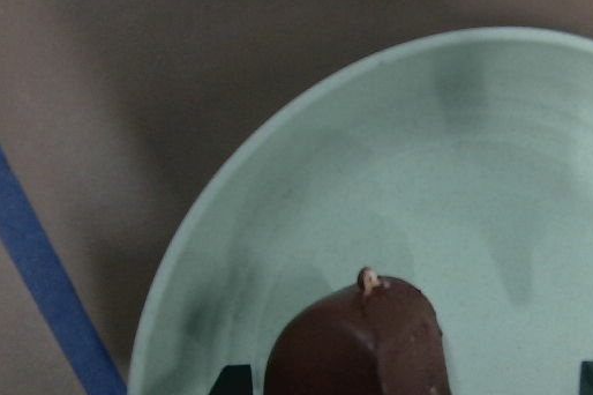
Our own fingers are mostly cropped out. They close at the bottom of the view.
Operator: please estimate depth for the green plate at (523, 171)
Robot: Approx. 168 mm
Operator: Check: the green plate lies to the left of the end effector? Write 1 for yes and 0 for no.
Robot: 0
